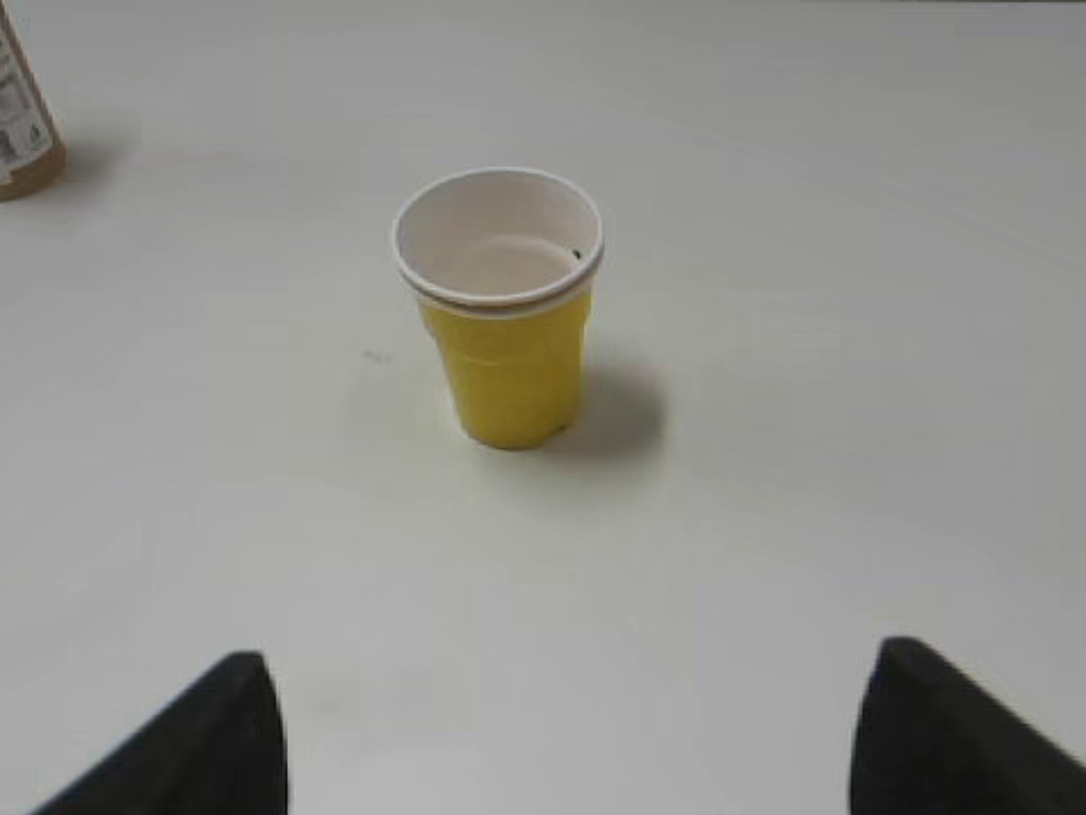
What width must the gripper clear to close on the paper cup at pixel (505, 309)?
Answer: 5.8 cm
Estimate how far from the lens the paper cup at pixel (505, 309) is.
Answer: 35.0 cm
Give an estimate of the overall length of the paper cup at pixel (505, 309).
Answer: 9.6 cm
